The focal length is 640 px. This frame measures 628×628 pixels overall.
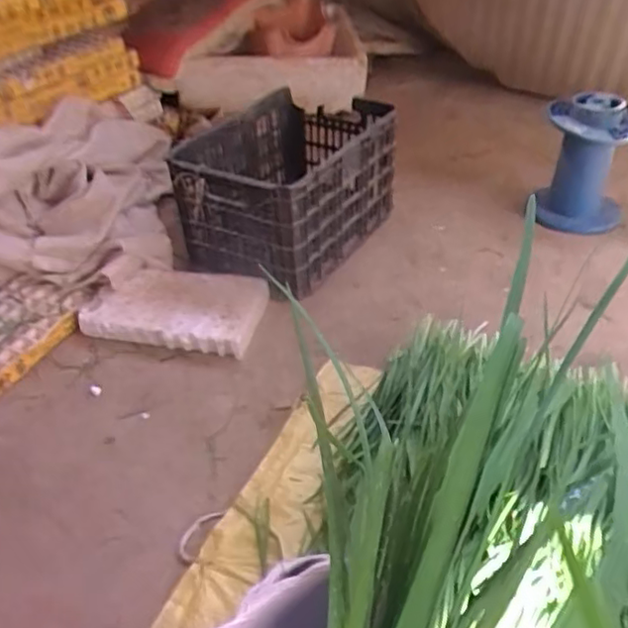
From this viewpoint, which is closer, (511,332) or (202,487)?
(511,332)

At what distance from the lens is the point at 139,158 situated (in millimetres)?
1847

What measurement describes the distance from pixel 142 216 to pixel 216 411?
636 millimetres

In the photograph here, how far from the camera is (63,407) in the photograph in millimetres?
1195

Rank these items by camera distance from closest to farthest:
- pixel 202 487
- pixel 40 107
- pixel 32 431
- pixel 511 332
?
pixel 511 332, pixel 202 487, pixel 32 431, pixel 40 107

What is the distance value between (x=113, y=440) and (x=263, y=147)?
3.677 feet

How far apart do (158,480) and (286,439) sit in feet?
0.717

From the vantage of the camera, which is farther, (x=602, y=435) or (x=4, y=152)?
(x=4, y=152)

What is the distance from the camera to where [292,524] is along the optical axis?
0.959 metres

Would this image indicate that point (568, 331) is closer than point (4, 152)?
Yes

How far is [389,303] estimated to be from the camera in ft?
5.211

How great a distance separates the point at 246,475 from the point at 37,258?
28.63 inches

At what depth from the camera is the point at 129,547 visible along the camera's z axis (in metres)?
0.957

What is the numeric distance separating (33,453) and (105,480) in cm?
15.1

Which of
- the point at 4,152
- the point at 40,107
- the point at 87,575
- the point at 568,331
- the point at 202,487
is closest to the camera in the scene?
the point at 87,575

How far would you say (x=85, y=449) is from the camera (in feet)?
3.620

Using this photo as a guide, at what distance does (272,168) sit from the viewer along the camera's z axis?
2053 mm

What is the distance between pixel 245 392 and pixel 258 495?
26.8cm

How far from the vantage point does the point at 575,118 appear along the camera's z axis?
1559 millimetres

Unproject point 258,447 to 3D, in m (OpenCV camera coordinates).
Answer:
(-0.094, 0.225, 1.081)

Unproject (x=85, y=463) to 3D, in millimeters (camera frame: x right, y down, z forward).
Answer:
(-384, 251, 1077)

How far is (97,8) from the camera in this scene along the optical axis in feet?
5.139

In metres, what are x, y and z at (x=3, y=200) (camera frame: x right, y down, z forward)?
(-0.648, -0.237, 1.337)
